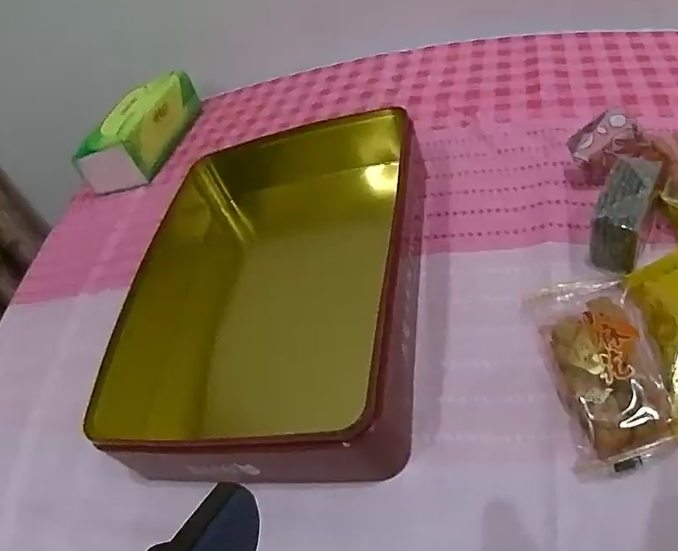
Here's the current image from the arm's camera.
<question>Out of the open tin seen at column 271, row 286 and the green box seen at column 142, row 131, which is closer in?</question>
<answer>the open tin</answer>
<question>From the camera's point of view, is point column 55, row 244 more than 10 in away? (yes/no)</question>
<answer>yes</answer>
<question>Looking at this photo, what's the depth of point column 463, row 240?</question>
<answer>~12.1 in</answer>
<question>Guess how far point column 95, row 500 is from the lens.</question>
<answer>~11.3 in</answer>
